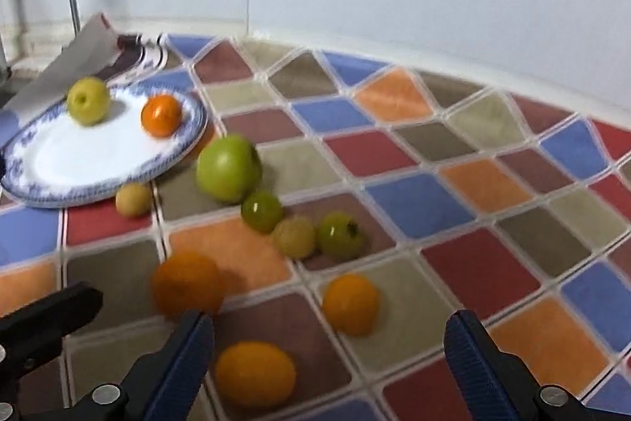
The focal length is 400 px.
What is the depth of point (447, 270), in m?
0.256
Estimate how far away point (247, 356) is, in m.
0.171
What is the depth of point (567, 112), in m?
0.391
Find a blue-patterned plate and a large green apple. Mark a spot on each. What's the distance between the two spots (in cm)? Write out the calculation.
Blue-patterned plate: at (61, 161), depth ≈ 31.0 cm
Large green apple: at (230, 161), depth ≈ 26.5 cm
Difference in the image plane ≈ 18.1 cm
Depth difference = 31.0 − 26.5 = 4.5 cm
Distance = √(difference in the image plane² + depth difference²) = √(18.1² + 4.5²) = 18.7 cm
